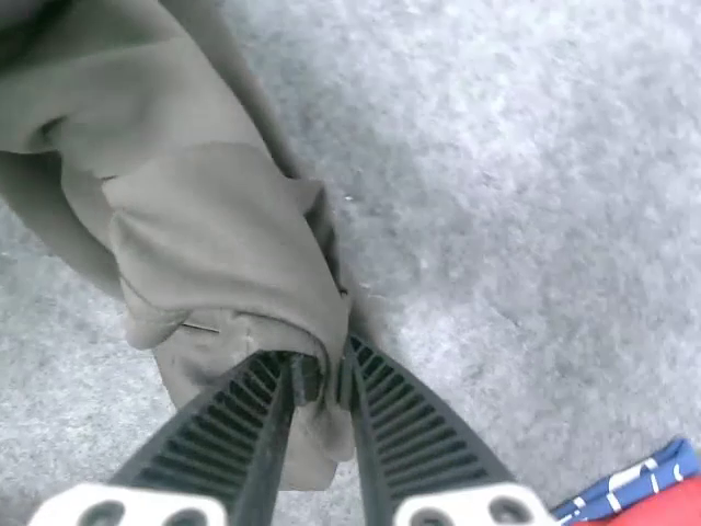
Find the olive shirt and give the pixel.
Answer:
[209, 230]

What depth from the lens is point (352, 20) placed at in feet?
0.721

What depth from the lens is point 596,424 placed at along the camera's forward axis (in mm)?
285

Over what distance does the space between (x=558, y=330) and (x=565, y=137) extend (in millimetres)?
101

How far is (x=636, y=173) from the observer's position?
25.0cm

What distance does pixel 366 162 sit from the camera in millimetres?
236

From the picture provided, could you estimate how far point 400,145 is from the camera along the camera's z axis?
0.771ft

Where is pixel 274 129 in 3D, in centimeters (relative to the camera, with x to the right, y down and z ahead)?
(-3.3, -5.9, 22.6)

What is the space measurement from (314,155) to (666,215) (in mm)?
183

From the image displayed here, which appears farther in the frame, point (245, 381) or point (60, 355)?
point (60, 355)

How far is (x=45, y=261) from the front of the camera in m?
0.233

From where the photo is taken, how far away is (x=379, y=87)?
0.228 meters

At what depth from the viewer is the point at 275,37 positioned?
219mm

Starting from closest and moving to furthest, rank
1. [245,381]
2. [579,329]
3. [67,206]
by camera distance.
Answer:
[245,381] → [67,206] → [579,329]

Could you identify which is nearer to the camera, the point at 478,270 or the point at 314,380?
the point at 314,380

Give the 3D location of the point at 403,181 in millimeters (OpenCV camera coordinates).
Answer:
(28, -38, 239)

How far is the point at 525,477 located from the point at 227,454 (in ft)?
0.831

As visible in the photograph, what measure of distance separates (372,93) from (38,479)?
0.260m
